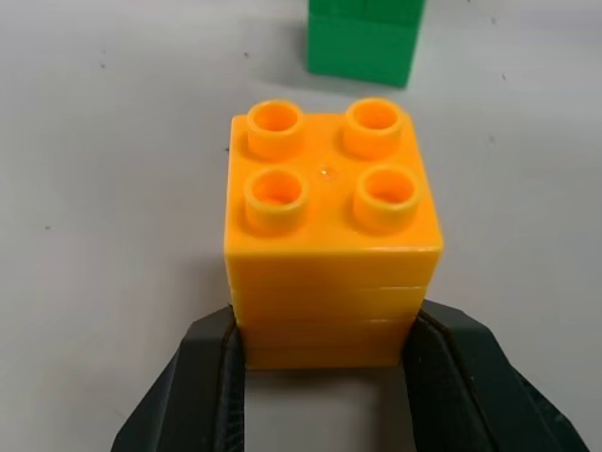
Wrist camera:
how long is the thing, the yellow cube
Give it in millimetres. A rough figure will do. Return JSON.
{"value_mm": 47}

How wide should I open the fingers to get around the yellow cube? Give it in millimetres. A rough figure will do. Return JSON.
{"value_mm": 33}

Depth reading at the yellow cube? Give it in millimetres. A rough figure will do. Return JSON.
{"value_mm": 76}

